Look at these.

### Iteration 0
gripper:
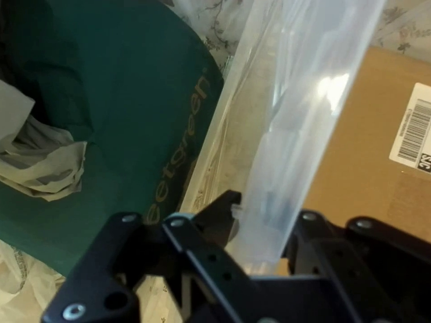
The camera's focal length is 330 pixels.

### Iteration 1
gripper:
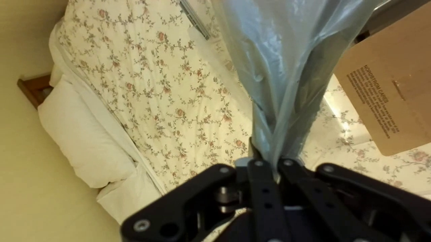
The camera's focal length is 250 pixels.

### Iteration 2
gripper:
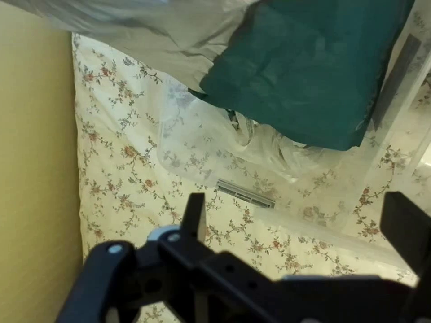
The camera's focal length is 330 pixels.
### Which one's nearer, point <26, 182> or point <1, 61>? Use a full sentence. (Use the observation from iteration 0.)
Between point <26, 182> and point <1, 61>, the lens is nearest to point <26, 182>.

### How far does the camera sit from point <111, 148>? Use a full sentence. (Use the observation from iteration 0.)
From the lens, point <111, 148> is about 28.8 cm away.

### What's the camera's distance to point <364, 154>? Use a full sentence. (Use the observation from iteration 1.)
The z-distance from the camera to point <364, 154> is 77.6 cm.

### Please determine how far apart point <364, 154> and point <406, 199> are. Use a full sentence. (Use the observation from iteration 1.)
The real-world distance between point <364, 154> and point <406, 199> is approximately 78.5 cm.

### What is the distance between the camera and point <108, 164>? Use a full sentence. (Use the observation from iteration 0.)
The camera depth at point <108, 164> is 29.1 cm.

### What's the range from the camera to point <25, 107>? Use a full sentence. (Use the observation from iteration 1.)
As far as I can tell, point <25, 107> is 152.5 cm from the camera.

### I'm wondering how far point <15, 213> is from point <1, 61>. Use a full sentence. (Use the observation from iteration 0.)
Measured point to point, point <1, 61> and point <15, 213> are 13.0 cm apart.

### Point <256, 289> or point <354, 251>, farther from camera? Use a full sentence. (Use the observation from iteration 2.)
Checking point <256, 289> against point <354, 251>, the farther from the camera turns out to be point <354, 251>.

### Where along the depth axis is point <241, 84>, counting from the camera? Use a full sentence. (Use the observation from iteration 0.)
The estimated depth of point <241, 84> from the camera is 30.6 cm.

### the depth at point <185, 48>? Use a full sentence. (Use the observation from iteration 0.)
The camera is separated from point <185, 48> by 38.9 cm.

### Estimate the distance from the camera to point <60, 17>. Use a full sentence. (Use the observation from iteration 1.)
From where the picture was taken, point <60, 17> is about 142.3 cm away.

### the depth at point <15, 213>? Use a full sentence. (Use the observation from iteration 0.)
In camera coordinates, point <15, 213> has a depth of 28.3 cm.

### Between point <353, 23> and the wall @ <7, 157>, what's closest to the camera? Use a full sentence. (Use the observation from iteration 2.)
For point <353, 23> versus the wall @ <7, 157>, closer to the camera is point <353, 23>.

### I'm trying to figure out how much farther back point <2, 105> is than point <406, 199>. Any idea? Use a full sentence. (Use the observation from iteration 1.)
The front-to-back separation from point <406, 199> back to point <2, 105> is 135.0 cm.

